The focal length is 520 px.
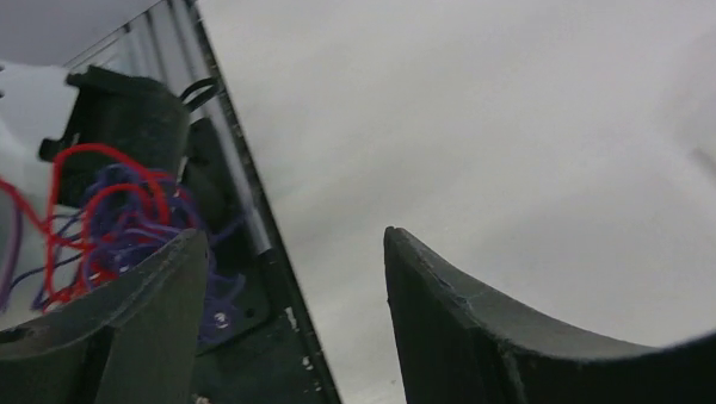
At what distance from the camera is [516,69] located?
0.374 m

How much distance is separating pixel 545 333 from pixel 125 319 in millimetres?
64

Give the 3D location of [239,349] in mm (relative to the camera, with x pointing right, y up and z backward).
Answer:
(-80, -99, -343)

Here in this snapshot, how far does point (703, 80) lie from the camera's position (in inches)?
13.03

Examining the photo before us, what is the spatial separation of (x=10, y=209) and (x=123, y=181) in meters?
0.316

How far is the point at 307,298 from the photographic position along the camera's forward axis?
348 mm

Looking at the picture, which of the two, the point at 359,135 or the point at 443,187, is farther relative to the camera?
the point at 359,135

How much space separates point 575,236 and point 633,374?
0.935 feet

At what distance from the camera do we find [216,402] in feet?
1.079

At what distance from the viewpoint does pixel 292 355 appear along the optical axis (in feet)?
1.088

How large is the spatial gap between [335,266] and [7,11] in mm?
454

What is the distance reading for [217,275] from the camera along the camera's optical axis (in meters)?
0.366

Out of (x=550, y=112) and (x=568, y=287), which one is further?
(x=550, y=112)

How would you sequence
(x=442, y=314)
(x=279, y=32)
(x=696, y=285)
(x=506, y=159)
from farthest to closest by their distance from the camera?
(x=279, y=32), (x=506, y=159), (x=696, y=285), (x=442, y=314)

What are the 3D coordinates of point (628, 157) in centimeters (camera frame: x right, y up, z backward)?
(15.9, 2.7, -32.4)

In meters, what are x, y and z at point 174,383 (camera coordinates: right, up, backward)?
(-0.039, -0.039, -0.109)

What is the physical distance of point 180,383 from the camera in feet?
0.372

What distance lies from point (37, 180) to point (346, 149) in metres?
0.210

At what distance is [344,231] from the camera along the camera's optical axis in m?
0.360

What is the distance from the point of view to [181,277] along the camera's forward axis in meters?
0.113

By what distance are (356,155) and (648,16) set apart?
0.215 meters

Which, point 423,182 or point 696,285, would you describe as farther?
point 423,182

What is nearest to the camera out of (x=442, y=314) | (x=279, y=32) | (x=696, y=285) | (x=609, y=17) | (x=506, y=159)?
(x=442, y=314)
